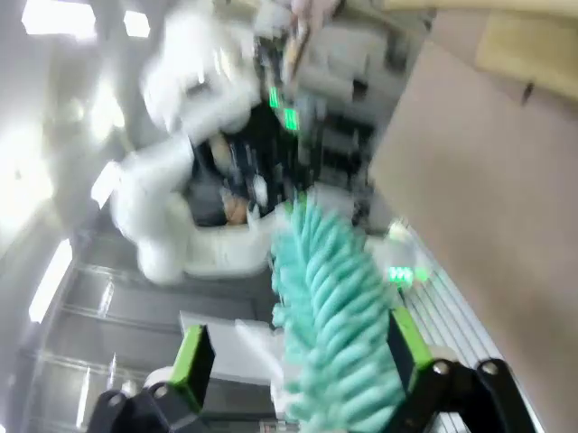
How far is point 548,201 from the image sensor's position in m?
0.406

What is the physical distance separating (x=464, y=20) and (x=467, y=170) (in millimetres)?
405

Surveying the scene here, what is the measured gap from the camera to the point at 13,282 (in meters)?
1.826

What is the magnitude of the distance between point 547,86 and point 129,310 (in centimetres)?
345.6

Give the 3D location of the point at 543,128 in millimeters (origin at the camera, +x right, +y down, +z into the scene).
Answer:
(437, -163, 422)

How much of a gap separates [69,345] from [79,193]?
1.614 m

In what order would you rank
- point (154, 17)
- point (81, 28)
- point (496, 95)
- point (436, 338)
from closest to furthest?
point (496, 95), point (436, 338), point (81, 28), point (154, 17)

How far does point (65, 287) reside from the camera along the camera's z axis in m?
2.726

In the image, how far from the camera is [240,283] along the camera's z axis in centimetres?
383.2

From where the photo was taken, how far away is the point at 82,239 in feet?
10.882

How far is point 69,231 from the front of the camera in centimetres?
292.8

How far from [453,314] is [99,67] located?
3.464 metres

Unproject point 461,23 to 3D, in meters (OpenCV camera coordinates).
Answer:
(0.432, -0.505, 0.628)

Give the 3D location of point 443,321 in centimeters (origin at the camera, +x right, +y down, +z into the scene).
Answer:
(39.5, 25.2, 74.3)

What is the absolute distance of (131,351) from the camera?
8.516ft

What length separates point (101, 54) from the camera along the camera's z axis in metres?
2.514

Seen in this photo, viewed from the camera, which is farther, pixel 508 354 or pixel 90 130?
pixel 90 130

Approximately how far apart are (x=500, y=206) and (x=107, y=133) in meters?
4.132

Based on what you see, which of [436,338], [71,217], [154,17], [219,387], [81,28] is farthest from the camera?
[154,17]

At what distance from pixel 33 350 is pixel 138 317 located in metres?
1.152

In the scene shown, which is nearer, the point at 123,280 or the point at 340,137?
the point at 340,137

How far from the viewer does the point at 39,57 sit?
1481mm

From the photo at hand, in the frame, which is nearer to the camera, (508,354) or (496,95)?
(508,354)
